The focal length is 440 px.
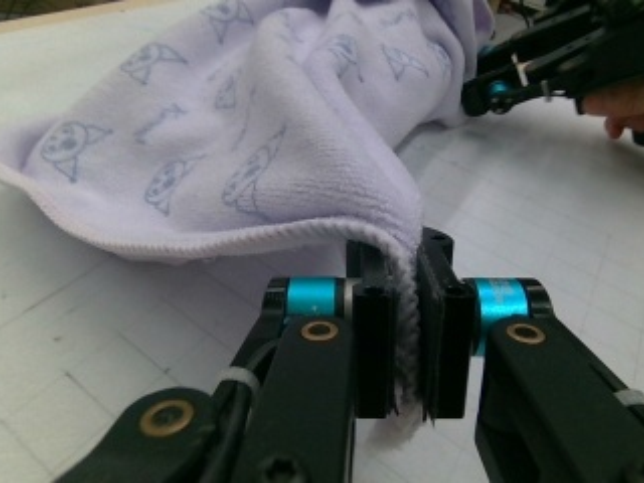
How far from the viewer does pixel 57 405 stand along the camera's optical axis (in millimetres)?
139

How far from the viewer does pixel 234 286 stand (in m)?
0.18

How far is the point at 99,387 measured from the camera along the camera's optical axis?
0.14 meters

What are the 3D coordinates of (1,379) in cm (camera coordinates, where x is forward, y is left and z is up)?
(14.3, 10.0, -4.3)

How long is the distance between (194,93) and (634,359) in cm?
21.6

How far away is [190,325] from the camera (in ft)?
0.54

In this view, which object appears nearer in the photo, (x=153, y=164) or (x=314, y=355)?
(x=314, y=355)

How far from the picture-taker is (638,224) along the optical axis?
24.8 cm

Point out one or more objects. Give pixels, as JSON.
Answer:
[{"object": "towel", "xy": [228, 129]}]

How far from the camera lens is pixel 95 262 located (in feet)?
0.59

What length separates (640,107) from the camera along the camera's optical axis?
0.26m

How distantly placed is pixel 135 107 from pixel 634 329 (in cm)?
23.5

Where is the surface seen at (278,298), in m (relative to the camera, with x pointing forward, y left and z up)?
(0.083, 0.008, -0.011)

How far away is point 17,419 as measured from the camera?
13.5cm

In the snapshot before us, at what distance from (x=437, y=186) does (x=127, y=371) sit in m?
0.18

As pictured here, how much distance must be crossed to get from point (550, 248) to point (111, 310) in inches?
8.08

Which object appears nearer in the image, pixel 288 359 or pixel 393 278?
pixel 288 359

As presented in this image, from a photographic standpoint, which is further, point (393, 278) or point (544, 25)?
point (544, 25)
